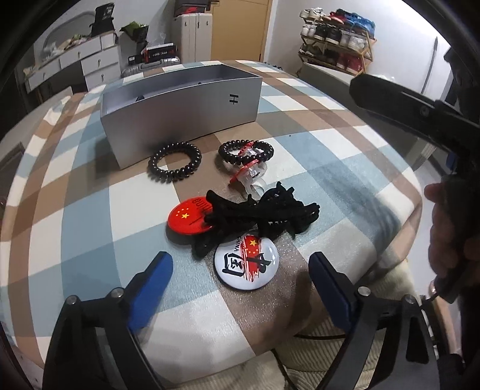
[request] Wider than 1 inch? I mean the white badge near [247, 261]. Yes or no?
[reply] yes
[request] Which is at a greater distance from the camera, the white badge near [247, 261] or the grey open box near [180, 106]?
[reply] the grey open box
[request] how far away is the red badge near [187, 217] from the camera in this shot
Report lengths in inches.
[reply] 4.8 inches
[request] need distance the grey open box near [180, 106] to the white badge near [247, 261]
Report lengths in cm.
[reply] 15.2 centimeters
